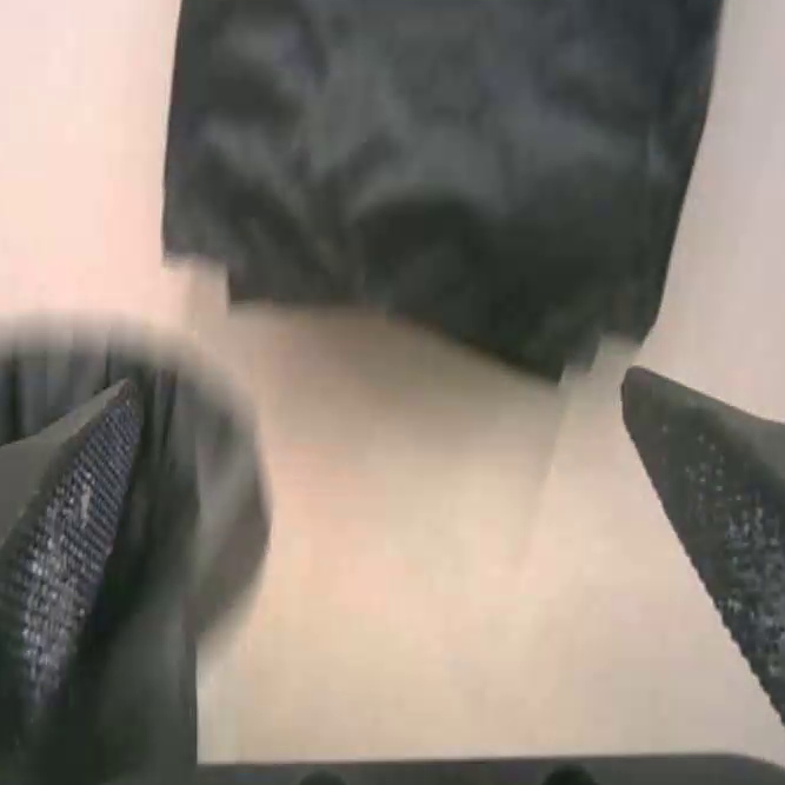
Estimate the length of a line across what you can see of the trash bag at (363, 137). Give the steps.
True size ≈ 32.8 cm
Endpoints: (170, 118), (690, 170)
Apparent size = √((690 − 170)² + (170 − 118)²) = 523 px
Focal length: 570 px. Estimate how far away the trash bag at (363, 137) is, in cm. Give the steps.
Depth = focal length × true size ÷ apparent size = 570 × 32.8 ÷ 523 = 35.7 cm
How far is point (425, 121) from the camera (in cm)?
35.5
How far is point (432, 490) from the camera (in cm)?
45.7
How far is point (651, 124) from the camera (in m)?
0.330
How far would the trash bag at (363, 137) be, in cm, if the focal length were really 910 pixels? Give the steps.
Depth = focal length × true size ÷ apparent size = 910 × 32.8 ÷ 523 = 57.1 cm
